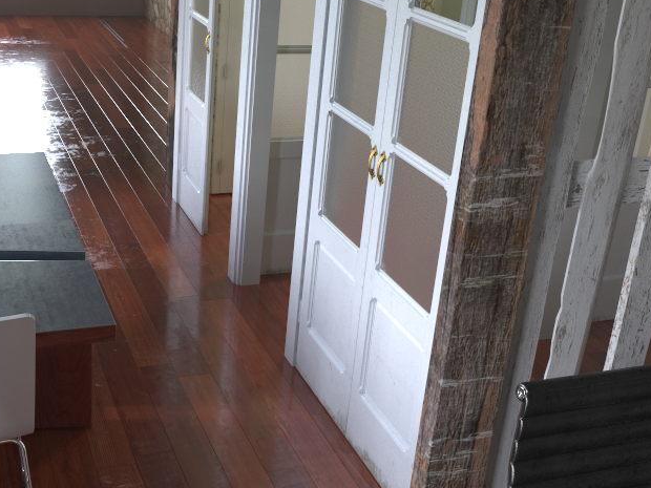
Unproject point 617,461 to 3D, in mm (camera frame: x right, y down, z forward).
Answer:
(647, 483, 2151)

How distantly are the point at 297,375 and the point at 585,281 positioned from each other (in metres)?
1.75

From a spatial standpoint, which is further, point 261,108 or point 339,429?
point 261,108

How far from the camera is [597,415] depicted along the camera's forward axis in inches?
82.5

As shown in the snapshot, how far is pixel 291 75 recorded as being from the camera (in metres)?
4.41

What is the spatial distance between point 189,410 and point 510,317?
1.68m

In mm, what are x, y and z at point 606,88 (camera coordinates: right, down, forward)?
(1207, -673, 4123)

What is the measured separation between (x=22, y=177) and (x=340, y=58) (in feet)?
4.93

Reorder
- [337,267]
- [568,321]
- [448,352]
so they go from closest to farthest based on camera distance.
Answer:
[448,352]
[568,321]
[337,267]

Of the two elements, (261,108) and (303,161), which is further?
(261,108)

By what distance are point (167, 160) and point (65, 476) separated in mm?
2995

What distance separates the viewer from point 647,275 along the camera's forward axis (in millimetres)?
2482

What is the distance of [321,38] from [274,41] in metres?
0.80

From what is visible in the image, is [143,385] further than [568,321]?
Yes

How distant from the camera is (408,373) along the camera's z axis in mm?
3058

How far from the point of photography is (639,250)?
7.99 ft

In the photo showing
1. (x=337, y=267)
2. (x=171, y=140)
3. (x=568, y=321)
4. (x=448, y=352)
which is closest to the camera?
(x=448, y=352)

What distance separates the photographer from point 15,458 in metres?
3.20

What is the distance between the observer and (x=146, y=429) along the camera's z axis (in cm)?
344

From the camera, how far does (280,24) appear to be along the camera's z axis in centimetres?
429

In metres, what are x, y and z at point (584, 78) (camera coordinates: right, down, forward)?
(0.58, -0.38, 2.15)

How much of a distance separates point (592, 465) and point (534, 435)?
185 millimetres

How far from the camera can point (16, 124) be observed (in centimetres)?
677
